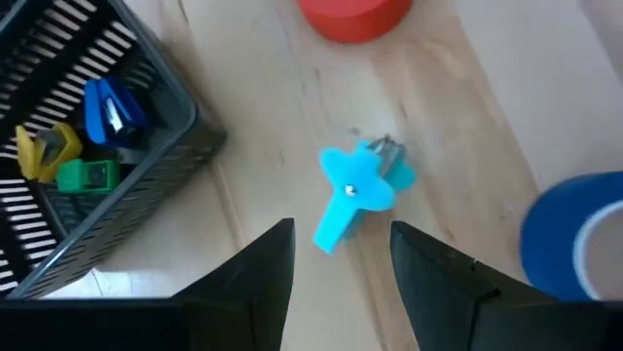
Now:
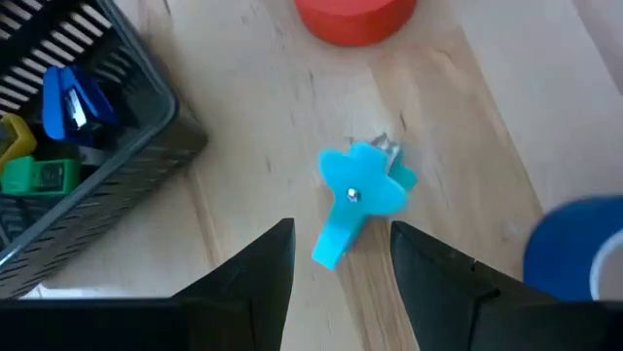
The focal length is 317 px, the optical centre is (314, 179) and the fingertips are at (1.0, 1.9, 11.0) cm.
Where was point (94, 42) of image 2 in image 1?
[124, 54]
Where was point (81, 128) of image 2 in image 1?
[118, 131]
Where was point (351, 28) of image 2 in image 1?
[352, 27]
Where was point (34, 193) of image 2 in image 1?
[85, 190]
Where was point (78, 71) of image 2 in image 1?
[112, 81]
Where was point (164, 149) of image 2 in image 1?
[190, 147]
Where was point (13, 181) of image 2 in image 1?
[66, 181]
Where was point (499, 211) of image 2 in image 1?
[497, 193]
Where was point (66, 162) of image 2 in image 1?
[108, 162]
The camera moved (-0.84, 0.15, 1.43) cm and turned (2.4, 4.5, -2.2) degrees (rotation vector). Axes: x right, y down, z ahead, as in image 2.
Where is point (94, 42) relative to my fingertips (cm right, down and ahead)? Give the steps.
Same point in image 1: (124, 54)
Lens distortion: small
Without the rotation = (124, 54) rotated by (-2.4, -4.5, 2.2) degrees = (97, 55)
Shift in y = 55 - 42 = 13 px
Pixels from centre = 55 - 179 = -124 px
Depth = (focal length × move down - pixels from centre × move ahead) / shift = (317 × 0.15 - (-124) × 1.43) / 13 = (47.55 - (-177.32)) / 13 = 224.87 / 13 = 17.3 cm
Right of the camera ≈ -12.2 cm
Down from the camera ≈ -7.5 cm
From the fingertips = (right, down, depth) - fingertips = (-12.2, -7.5, 17.3) - (1.0, 1.9, 11.0) = (-13.2, -9.4, 6.3) cm
Between the fingers? no
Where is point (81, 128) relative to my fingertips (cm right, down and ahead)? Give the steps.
Same point in image 1: (118, 131)
Lens distortion: small
Without the rotation = (118, 131) rotated by (-2.4, -4.5, 2.2) degrees = (85, 134)
Shift in y = 134 - 128 = 6 px, too small to triangulate
Depth ≈ 15.7 cm
Right of the camera ≈ -11.7 cm
Down from the camera ≈ -2.6 cm
From the fingertips = (right, down, depth) - fingertips = (-11.7, -2.6, 15.7) - (1.0, 1.9, 11.0) = (-12.7, -4.5, 4.7) cm
Between the fingers? no
